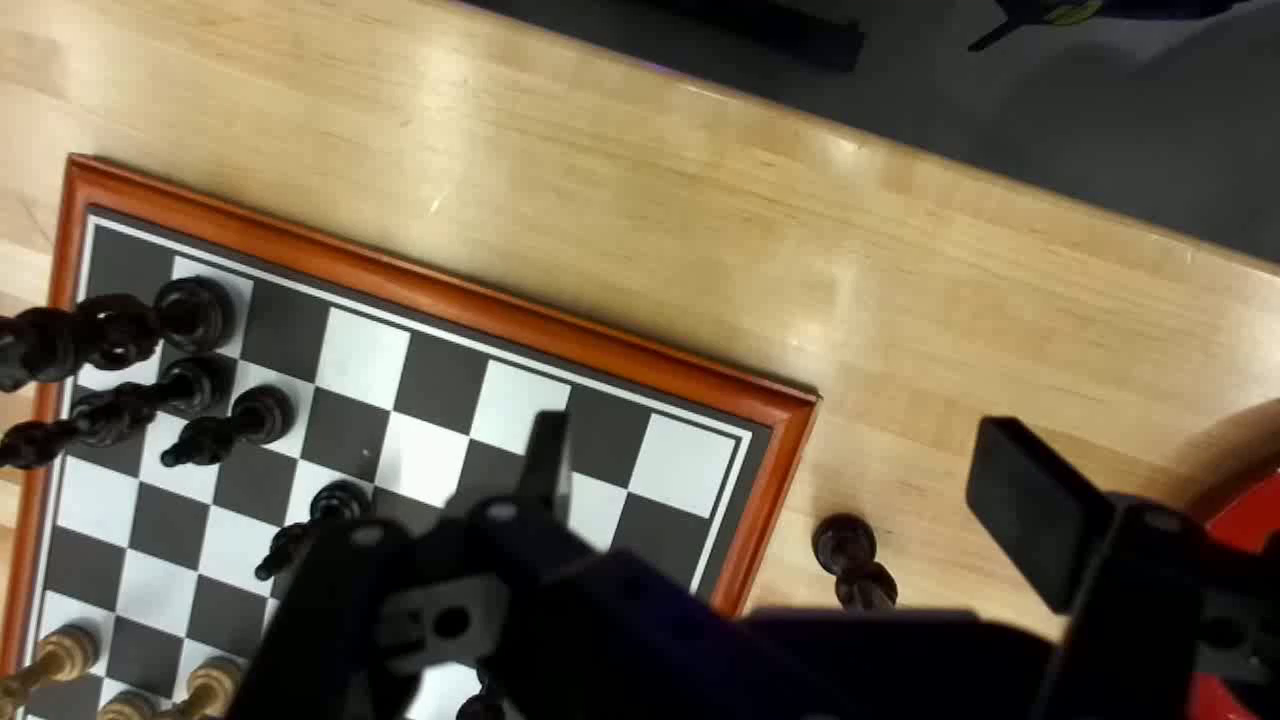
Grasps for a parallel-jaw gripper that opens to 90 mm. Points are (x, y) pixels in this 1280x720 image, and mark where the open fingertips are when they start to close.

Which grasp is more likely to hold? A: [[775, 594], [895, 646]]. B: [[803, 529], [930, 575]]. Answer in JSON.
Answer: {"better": "B", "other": "misses"}

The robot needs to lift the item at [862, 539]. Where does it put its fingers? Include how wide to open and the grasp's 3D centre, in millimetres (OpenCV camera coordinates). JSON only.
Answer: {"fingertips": [[856, 516], [856, 605]], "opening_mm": 45, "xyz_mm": [98, 92, 339]}

